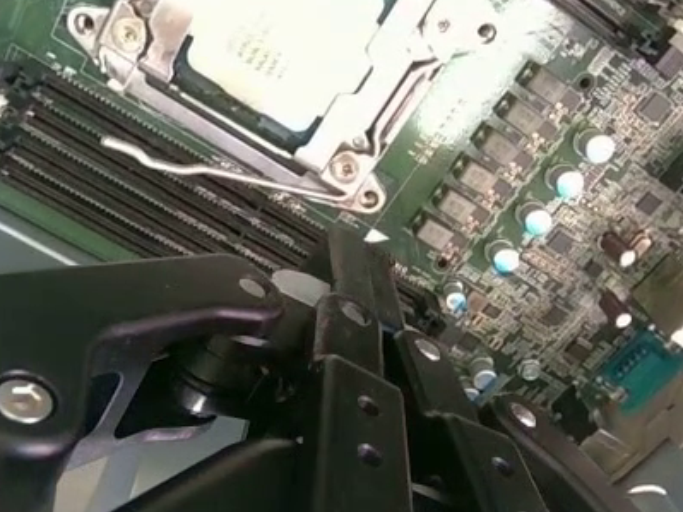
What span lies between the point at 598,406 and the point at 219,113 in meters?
0.165

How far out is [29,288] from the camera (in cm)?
8.6

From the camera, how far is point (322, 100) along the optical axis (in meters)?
0.193

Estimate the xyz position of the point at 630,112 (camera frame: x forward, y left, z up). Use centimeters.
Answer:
(20.4, -8.4, 4.1)

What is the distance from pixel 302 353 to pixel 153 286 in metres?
0.029

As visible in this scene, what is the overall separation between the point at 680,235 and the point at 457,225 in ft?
0.234

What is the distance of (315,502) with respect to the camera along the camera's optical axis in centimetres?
7.2

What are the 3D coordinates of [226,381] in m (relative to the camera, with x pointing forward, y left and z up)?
(0.112, 0.019, -0.021)

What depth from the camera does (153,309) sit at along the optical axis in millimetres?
95

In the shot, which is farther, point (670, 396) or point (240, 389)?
point (670, 396)

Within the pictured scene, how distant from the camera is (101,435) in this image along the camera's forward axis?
0.096 metres

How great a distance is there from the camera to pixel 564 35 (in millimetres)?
195

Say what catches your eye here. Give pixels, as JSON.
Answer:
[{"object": "wire lever", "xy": [202, 168]}]

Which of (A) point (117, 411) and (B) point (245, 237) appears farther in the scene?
(B) point (245, 237)

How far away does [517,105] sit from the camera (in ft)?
0.643

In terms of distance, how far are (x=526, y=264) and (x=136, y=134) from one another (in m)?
0.128

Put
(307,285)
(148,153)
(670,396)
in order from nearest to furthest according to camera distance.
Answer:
(307,285) → (148,153) → (670,396)

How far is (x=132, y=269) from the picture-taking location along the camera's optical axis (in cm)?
10.1
